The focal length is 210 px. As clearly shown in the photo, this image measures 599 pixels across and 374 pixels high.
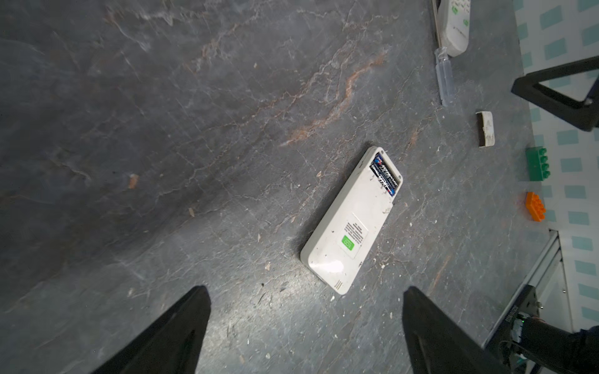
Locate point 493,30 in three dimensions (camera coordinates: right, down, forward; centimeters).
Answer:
(36.1, -26.7, 39.6)

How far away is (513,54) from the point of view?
1.439 ft

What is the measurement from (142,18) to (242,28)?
2.68 inches

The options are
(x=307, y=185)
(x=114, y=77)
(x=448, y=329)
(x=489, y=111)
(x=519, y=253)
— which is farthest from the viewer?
(x=519, y=253)

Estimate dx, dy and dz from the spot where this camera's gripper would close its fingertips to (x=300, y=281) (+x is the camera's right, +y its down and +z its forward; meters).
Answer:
(-0.002, 0.034, 0.095)

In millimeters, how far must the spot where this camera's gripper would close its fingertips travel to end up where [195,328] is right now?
45

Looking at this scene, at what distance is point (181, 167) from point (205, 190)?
22 millimetres

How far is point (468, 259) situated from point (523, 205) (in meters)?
0.237

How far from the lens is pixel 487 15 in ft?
1.265

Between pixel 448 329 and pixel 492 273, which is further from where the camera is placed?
pixel 492 273

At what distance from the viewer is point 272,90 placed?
0.183 m

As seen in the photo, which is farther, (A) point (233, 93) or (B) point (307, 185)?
(B) point (307, 185)

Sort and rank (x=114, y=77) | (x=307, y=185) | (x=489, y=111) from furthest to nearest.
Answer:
1. (x=489, y=111)
2. (x=307, y=185)
3. (x=114, y=77)

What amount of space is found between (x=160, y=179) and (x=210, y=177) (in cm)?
3.1

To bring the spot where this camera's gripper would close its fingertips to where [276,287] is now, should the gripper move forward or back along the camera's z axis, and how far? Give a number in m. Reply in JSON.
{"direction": "forward", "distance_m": 0.085}

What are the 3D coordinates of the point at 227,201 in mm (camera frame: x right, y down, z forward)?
(-59, 15, 162)

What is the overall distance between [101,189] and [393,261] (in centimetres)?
27.1

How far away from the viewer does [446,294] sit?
29.2cm

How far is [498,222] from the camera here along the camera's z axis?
0.376 m

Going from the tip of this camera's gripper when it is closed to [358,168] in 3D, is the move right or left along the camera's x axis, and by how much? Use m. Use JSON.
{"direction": "right", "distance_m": 0.058}

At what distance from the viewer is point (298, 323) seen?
0.187m

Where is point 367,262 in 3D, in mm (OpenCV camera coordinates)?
(70, 83, 228)

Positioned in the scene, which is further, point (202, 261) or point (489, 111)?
point (489, 111)

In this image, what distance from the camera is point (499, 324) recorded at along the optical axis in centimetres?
36.3

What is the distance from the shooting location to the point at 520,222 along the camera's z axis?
16.62 inches

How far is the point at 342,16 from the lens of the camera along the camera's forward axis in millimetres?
222

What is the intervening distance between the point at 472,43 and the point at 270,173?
1.374ft
